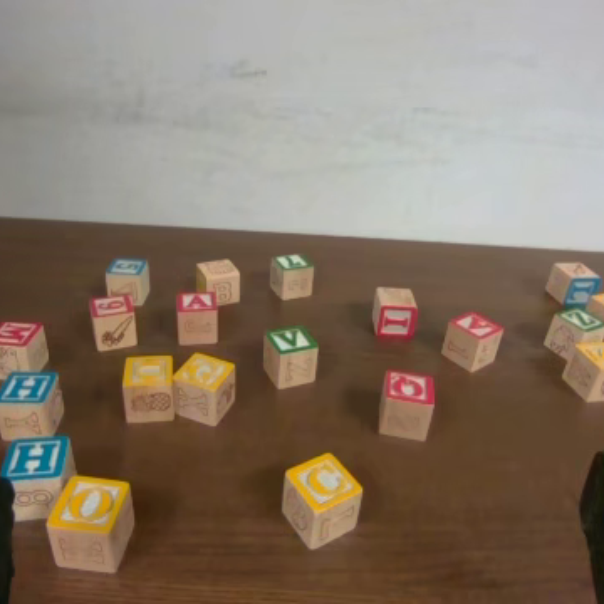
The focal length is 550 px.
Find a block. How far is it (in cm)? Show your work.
Location: (322, 489)
Endpoints: (304, 464), (339, 534)
Span in the image = sqrt((339 - 304)^2 + (534 - 464)^2) = 78 px
Real span: about 4.0 cm
Depth = focal length * real span / span in the image = 550 * 4.0 / 78 = 28.2 cm
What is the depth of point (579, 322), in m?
0.433
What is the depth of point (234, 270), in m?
0.478
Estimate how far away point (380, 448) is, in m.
0.345
